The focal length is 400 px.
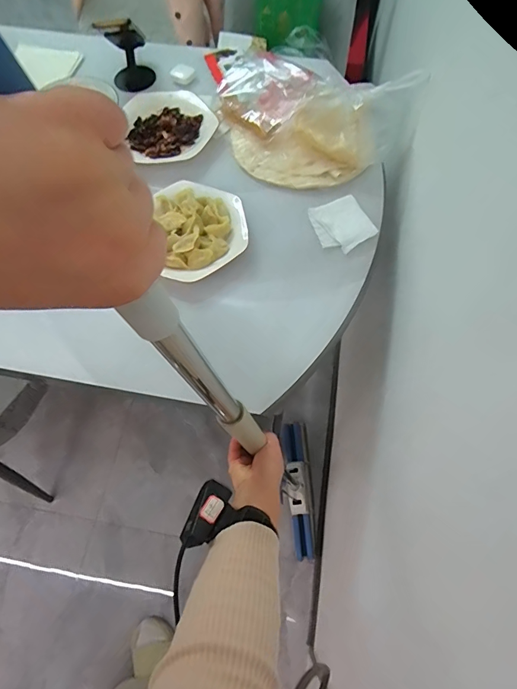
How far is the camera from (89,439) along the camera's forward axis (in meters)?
1.243

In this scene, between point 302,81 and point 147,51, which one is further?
point 147,51

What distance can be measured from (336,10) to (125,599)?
1815mm

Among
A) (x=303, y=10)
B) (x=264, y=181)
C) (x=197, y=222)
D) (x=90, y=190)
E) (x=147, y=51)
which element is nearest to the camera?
(x=90, y=190)

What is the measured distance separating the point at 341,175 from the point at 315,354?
0.358m

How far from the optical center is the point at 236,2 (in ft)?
4.233

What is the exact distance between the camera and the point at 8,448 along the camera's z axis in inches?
49.75

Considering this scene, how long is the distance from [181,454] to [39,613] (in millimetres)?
538

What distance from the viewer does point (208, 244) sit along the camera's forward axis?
0.656 meters

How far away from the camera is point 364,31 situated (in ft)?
5.189

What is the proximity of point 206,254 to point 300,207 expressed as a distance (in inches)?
8.18

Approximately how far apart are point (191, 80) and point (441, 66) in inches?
36.91

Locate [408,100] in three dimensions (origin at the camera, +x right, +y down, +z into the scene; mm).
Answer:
(278, -454, 743)

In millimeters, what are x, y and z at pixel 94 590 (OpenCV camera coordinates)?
(-442, 664, 1077)

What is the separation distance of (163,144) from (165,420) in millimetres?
771

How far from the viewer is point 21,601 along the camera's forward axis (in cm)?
107.7

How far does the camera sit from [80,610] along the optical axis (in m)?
1.061

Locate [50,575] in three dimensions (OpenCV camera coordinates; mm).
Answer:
(-573, 637, 1102)

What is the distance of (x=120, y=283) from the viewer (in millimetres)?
158

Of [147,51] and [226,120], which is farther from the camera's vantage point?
[147,51]

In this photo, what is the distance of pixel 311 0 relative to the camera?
1.136m

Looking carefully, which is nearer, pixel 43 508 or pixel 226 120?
pixel 226 120

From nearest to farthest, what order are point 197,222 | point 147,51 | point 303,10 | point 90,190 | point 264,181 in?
point 90,190 < point 197,222 < point 264,181 < point 147,51 < point 303,10
